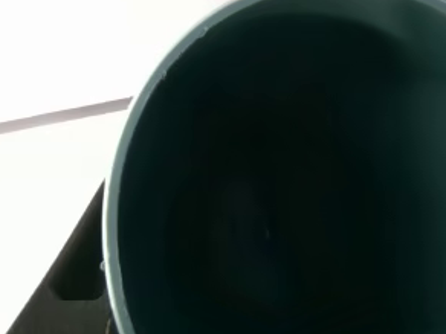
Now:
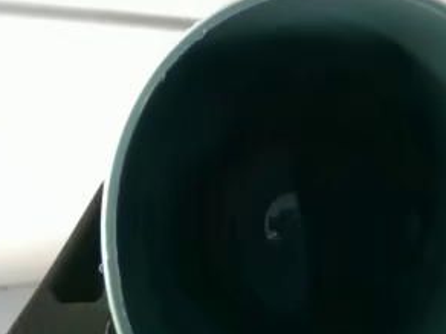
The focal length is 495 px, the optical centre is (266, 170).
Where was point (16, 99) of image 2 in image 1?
[2, 206]
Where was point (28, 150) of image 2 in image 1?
[28, 246]
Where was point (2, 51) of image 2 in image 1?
out of view
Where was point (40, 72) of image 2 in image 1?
[16, 177]
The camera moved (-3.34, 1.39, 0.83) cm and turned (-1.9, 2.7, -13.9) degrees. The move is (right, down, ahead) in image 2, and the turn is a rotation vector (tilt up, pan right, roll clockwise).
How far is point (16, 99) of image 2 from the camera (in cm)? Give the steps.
Match in image 1: (2, 206)
Lens distortion: small
With the camera's turn undone = (2, 206) rotated by (1.9, -2.7, 13.9) degrees = (-28, 121)
Shift in x = -28 − 16 = -44 px
Pixels from centre = -28 − 266 = -294 px
Depth = (focal length × move right − pixels from centre × move ahead) ÷ shift = (495 × (-3.34) − (-294) × 0.83) ÷ (-44) = (-1653.3 − (-244.02)) ÷ (-44) = -1409.28 ÷ (-44) = 32.0 cm
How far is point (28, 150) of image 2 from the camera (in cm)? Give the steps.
Match in image 1: (28, 246)
Lens distortion: small
With the camera's turn undone = (28, 246) rotated by (1.9, -2.7, 13.9) degrees = (-10, 168)
Shift in x = -10 − 28 = -38 px
Pixels from centre = -10 − 266 = -276 px
Depth = (focal length × move right − pixels from centre × move ahead) ÷ shift = (495 × (-3.34) − (-276) × 0.83) ÷ (-38) = (-1653.3 − (-229.08)) ÷ (-38) = -1424.22 ÷ (-38) = 37.5 cm
